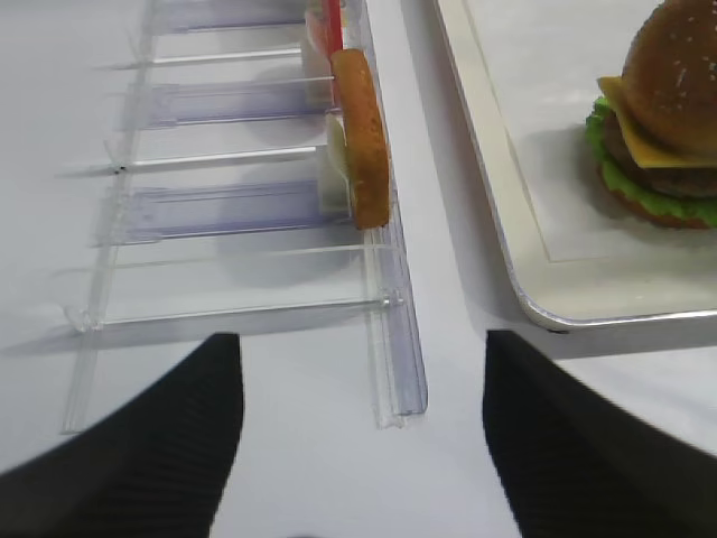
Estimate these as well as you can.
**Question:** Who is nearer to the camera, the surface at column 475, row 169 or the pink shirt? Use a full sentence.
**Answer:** I can't find the pink shirt in this picture.

